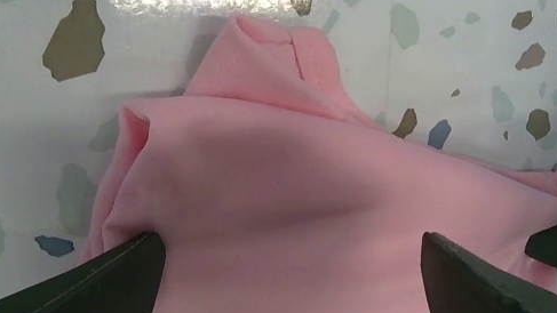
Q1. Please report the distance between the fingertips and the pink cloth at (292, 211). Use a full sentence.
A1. The pink cloth is located 1.1 centimetres from the end effector's fingertips.

